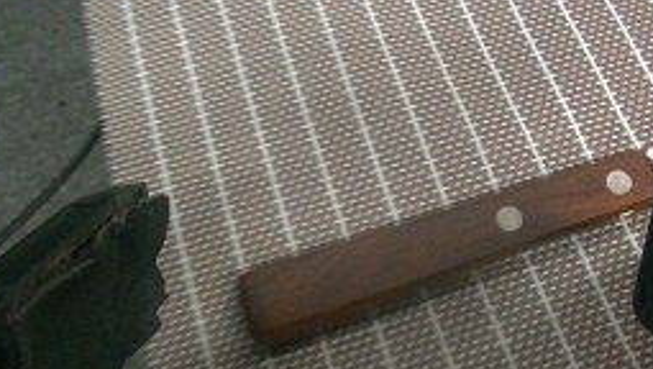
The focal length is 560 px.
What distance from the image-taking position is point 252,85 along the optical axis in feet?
0.482

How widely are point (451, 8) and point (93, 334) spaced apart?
122mm

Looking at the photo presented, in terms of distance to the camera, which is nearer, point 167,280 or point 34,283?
point 34,283

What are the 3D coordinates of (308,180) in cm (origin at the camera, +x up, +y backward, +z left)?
(0.1, -13.7, 0.4)

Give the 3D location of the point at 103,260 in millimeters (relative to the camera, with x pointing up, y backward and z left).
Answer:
(-10, -77, 31)

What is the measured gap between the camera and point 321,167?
138mm

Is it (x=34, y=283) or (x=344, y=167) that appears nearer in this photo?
(x=34, y=283)

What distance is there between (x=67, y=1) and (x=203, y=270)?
0.976m

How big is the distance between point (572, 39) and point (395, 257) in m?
0.079

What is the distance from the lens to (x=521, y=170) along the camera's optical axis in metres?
0.134

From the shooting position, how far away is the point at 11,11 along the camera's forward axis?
956 mm

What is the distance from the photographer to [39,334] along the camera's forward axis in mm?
63

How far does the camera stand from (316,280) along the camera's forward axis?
0.396 feet

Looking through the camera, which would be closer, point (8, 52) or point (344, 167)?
point (344, 167)

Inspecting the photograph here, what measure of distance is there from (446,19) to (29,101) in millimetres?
901

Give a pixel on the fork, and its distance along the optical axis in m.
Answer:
(469,234), 0.122 m

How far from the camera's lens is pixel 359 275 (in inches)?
4.74

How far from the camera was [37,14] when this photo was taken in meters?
0.950
